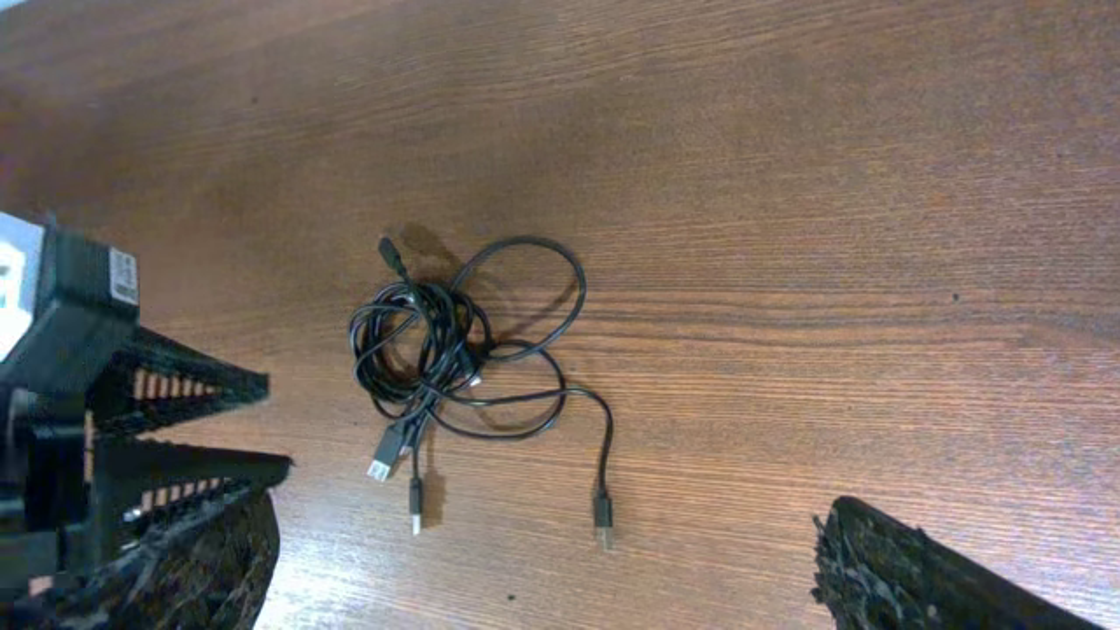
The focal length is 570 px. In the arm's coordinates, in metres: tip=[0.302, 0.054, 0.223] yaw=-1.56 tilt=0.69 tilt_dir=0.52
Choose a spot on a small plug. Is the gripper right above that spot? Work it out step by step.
Small plug: at (604, 515)
Going straight down, the gripper lands at: (717, 444)
Gap right in the image ≈ -0.063 m
Gap up in the image ≈ -0.041 m
Image right, in the arm's axes = (cos(yaw), sin(yaw)) = (cos(-1.56), sin(-1.56)) = (0.011, -1.000)
Image up, in the arm's axes = (-sin(yaw), cos(yaw)) = (1.000, 0.011)
Move = gap right * image right + gap up * image up = -0.063 * (0.011, -1.000) + (-0.041) * (1.000, 0.011) = (-0.042, 0.063) m
New position = tip + move = (0.302, 0.054) + (-0.042, 0.063) = (0.260, 0.117) m
Length of the move = sqrt((-0.042)^2 + 0.063^2) = 0.076 m
Lined up (within 0.02 m)? 0.076 >= 0.02, so no
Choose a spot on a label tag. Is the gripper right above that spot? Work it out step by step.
Label tag: at (123, 261)
Going straight down, the gripper lands at: (717, 444)
Gap right in the image ≈ -0.181 m
Gap up in the image ≈ 0.069 m
Image right, in the arm's axes = (cos(yaw), sin(yaw)) = (cos(-1.56), sin(-1.56)) = (0.011, -1.000)
Image up, in the arm's axes = (-sin(yaw), cos(yaw)) = (1.000, 0.011)
Move = gap right * image right + gap up * image up = -0.181 * (0.011, -1.000) + 0.069 * (1.000, 0.011) = (0.067, 0.182) m
New position = tip + move = (0.302, 0.054) + (0.067, 0.182) = (0.369, 0.236) m
Length of the move = sqrt(0.067^2 + 0.182^2) = 0.194 m
Lined up (within 0.02 m)? 0.194 >= 0.02, so no
